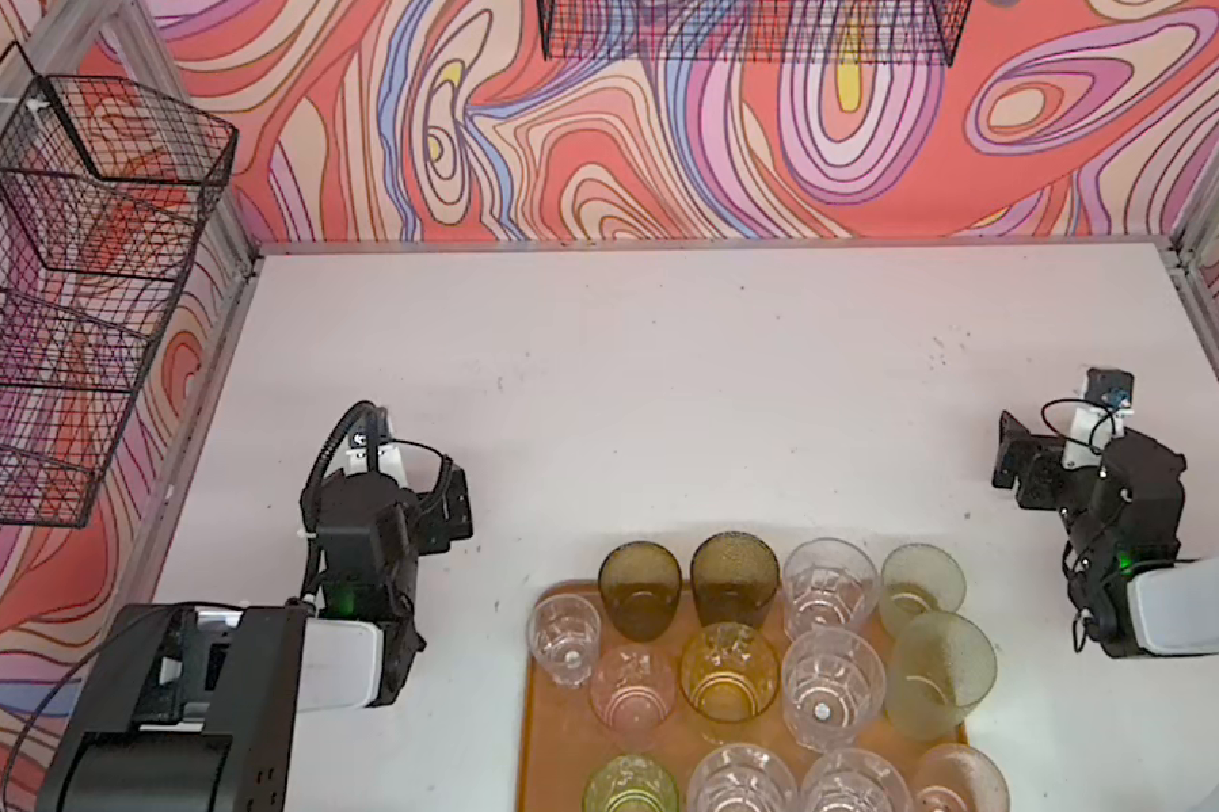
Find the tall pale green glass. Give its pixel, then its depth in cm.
(940, 668), 87.6 cm
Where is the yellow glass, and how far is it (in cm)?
(730, 674), 87.9 cm
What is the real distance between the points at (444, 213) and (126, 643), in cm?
80.0
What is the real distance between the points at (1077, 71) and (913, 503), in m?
0.51
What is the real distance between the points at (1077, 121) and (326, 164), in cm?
87.6
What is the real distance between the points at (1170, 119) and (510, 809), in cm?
100.2
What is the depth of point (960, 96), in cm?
112.1
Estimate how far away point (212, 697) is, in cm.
51.7
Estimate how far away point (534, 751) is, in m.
0.85
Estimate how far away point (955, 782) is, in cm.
81.5
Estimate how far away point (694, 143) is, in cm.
116.2
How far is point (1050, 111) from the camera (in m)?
1.14
